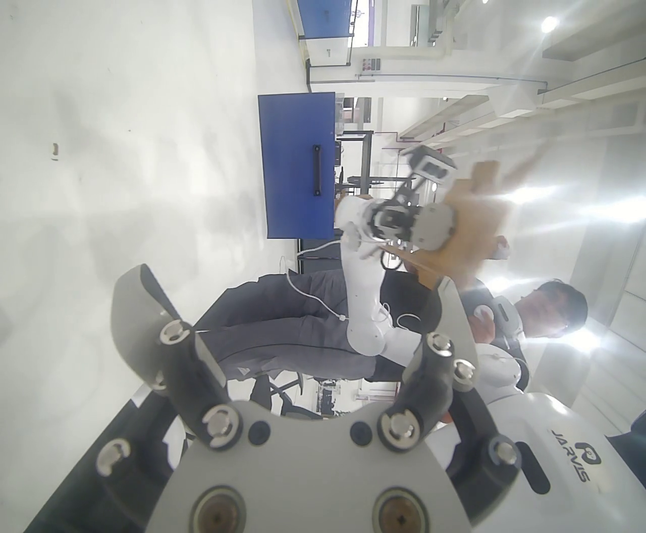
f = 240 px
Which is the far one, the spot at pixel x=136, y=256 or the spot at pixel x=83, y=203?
The spot at pixel x=136, y=256.
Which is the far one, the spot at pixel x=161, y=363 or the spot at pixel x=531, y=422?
The spot at pixel x=531, y=422.
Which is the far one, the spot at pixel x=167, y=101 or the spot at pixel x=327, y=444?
The spot at pixel x=167, y=101.
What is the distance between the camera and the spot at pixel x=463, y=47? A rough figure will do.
That's 182 inches.
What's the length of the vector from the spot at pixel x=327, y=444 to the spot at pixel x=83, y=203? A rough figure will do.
It's about 9 inches.
